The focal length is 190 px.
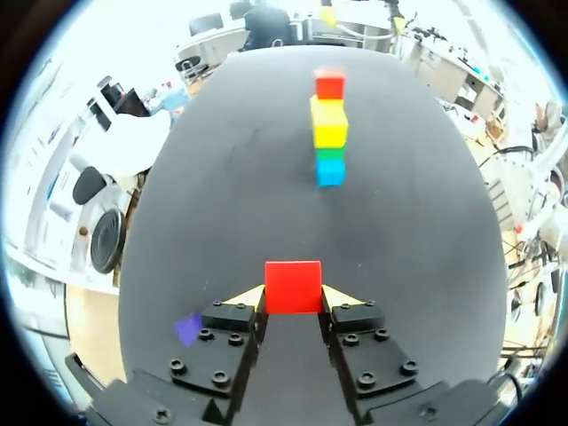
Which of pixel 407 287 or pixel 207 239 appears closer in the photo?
pixel 407 287

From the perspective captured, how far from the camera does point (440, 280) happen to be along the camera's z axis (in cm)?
17.5

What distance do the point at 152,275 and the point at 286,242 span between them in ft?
0.674

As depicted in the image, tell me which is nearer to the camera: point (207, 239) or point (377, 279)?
point (377, 279)

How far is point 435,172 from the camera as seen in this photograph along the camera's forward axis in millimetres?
238

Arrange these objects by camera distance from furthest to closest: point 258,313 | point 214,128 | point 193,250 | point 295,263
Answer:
point 214,128, point 193,250, point 295,263, point 258,313

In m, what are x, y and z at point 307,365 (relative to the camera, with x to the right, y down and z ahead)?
(0.016, 0.162, 0.157)

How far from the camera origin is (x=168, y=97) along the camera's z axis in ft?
4.195

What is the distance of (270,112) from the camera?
31.1 centimetres

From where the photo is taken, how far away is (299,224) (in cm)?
22.3

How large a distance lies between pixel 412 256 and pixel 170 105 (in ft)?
7.188

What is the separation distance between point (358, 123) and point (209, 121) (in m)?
0.290

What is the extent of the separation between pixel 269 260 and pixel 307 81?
0.405 metres

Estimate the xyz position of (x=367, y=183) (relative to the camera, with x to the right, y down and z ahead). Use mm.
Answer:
(102, -46, 237)

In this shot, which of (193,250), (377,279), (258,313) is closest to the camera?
(258,313)

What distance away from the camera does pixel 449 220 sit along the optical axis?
205 mm

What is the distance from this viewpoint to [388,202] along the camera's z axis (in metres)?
0.224

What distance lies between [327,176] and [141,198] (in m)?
0.324

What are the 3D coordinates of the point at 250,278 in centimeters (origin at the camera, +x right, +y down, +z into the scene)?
(-4.8, 6.9, 20.1)

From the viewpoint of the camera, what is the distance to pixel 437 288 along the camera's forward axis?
172 millimetres

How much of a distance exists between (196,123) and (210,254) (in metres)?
0.286

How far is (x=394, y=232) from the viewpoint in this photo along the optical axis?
20.8cm
